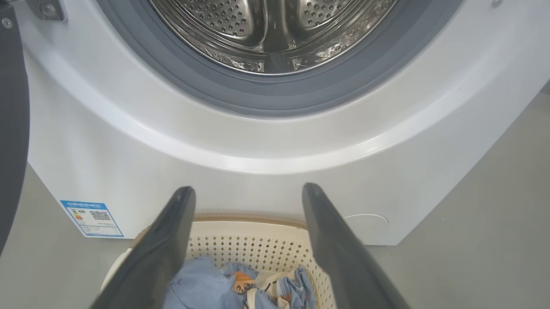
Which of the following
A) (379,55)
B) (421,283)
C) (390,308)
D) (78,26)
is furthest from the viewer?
(421,283)

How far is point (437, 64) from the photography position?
0.921 ft

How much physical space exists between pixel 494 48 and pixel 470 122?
8.3cm

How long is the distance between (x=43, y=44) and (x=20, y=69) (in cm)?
5.3

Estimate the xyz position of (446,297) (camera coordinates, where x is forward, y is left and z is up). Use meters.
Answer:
(0.498, -0.296, -0.248)

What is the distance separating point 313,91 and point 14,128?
263mm

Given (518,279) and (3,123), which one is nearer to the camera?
(3,123)

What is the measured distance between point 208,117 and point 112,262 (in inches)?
12.86

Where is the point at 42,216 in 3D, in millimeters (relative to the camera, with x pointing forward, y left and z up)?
(478, 436, -117)

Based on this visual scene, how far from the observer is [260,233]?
423 mm

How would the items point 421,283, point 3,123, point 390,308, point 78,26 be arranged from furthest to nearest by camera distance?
1. point 421,283
2. point 78,26
3. point 3,123
4. point 390,308

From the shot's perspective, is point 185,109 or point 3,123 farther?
point 185,109

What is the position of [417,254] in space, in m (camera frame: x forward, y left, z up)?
(0.548, -0.271, -0.192)

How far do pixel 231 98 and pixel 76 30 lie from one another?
15.3 cm

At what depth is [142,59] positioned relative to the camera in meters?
0.248

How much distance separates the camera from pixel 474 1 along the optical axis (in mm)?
238

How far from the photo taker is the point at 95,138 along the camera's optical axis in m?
0.291

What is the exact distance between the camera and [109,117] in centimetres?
27.7

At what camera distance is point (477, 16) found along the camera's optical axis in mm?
248

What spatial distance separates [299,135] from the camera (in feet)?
1.112

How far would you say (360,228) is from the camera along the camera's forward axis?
0.480 meters

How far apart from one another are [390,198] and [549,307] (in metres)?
0.405

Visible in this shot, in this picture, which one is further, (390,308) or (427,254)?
(427,254)
